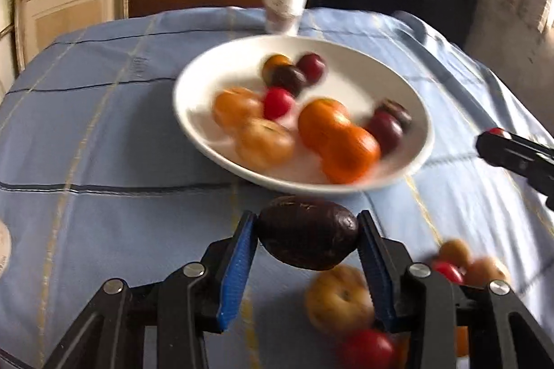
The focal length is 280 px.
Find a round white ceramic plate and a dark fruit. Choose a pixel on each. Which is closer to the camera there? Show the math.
Round white ceramic plate: at (355, 80), depth ≈ 34.3 cm
Dark fruit: at (310, 234), depth ≈ 10.3 cm
Comparison: 10.3 < 34.3
Answer: dark fruit
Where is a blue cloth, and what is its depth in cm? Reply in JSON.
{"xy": [98, 185], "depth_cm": 18.5}
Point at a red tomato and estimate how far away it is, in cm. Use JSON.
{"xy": [368, 353], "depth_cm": 11.8}
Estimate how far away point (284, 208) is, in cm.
10.8
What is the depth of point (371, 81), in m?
0.336
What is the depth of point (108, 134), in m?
0.225
